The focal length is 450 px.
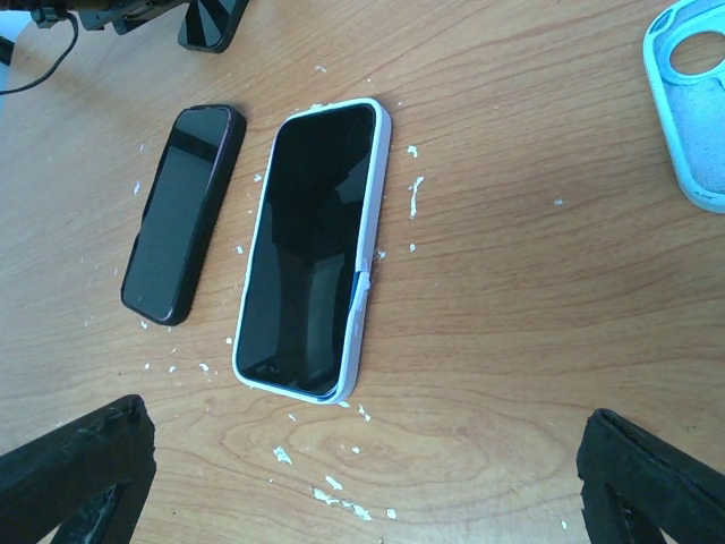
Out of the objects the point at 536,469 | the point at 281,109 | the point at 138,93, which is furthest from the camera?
the point at 138,93

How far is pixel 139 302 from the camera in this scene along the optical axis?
0.30 m

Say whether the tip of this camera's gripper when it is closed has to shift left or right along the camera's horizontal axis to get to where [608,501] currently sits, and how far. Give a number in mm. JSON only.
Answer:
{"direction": "right", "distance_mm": 46}

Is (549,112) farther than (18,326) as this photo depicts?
No

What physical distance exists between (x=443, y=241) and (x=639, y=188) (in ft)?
0.25

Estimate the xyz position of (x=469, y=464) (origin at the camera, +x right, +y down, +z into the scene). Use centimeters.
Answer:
(4.1, 7.5, 17.0)

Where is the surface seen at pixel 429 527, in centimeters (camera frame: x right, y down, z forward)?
(2.7, 10.1, 17.3)

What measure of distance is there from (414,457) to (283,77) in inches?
9.31

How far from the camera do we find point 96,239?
38.8cm

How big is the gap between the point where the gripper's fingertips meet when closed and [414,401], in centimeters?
9.7

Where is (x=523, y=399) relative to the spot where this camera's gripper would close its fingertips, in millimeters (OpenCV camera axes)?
(58, 15, 68)

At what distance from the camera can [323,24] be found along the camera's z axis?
0.892 feet

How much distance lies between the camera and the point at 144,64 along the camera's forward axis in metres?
0.41

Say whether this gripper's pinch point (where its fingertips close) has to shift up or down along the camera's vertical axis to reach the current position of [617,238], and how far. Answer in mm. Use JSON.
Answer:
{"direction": "up", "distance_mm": 44}

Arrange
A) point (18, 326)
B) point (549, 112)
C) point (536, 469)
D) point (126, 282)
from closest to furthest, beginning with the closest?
point (536, 469) < point (549, 112) < point (126, 282) < point (18, 326)

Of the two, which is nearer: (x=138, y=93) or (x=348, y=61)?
(x=348, y=61)

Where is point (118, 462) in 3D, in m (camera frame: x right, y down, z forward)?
(-0.046, 0.036, 0.083)

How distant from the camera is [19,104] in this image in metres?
0.61

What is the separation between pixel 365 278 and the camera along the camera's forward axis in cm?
20.4

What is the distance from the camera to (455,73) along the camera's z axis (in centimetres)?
20.9

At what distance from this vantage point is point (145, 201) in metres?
0.35

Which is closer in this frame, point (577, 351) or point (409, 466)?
point (577, 351)

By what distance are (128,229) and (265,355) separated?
20.9 cm

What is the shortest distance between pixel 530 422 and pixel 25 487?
0.489 ft

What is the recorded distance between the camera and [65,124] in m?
0.49

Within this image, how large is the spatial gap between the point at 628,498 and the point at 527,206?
0.12 m

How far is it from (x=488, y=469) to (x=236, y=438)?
0.14 metres
